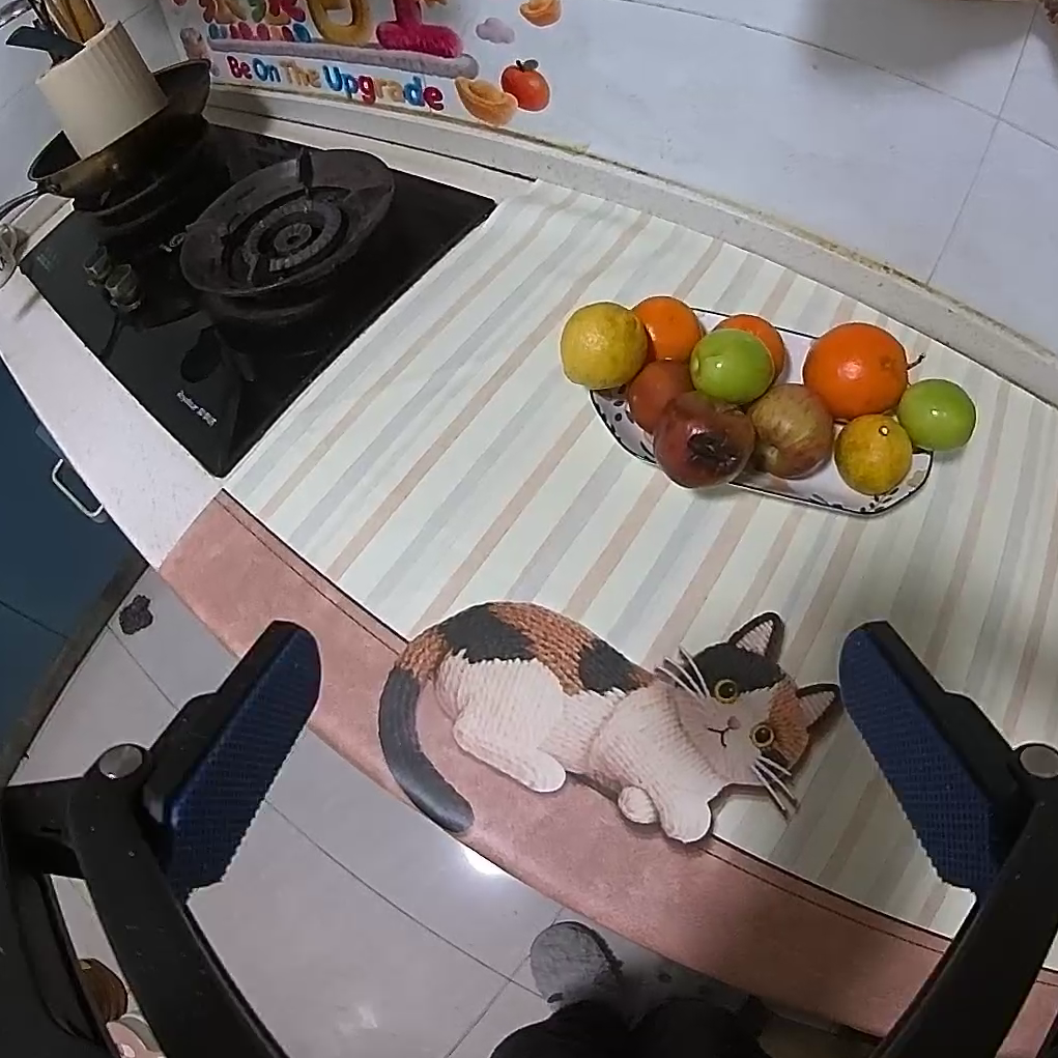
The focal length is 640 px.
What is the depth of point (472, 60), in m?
0.603
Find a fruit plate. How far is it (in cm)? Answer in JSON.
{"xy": [822, 490], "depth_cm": 44.7}
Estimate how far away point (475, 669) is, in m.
0.400
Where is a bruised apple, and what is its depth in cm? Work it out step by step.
Location: (707, 439)
Edge pixels: (659, 424), (746, 464)
Size in the image = √((746 − 659)² + (464 − 424)²) = 96 px
True size ≈ 6.1 cm
Distance = focal length × true size ÷ size in the image = 640 × 6.1 ÷ 96 = 40.7 cm
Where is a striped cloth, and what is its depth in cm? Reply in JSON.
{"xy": [442, 472], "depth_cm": 48.2}
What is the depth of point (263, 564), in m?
0.443
